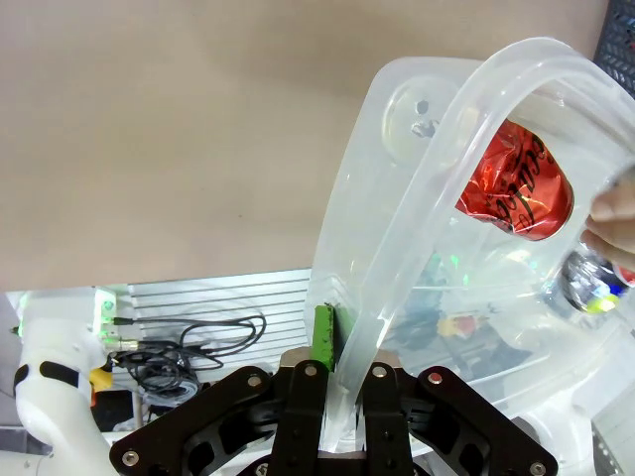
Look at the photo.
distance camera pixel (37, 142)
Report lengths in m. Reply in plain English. The range from the camera to pixel (37, 142) is 0.229 m.
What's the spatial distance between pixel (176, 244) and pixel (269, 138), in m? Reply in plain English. Pixel (176, 244) and pixel (269, 138) are 0.144 m apart.
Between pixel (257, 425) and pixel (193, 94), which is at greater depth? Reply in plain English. Measured from the camera, the farther of pixel (257, 425) and pixel (193, 94) is pixel (193, 94).
